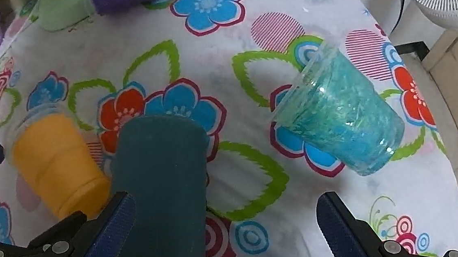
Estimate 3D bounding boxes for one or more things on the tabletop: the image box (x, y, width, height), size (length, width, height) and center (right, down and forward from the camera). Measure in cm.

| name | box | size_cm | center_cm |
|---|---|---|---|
| blue plastic cup | [273, 42, 132, 134] | [8.1, 5.0, 7.2] | [7.6, -0.2, 15.8] |

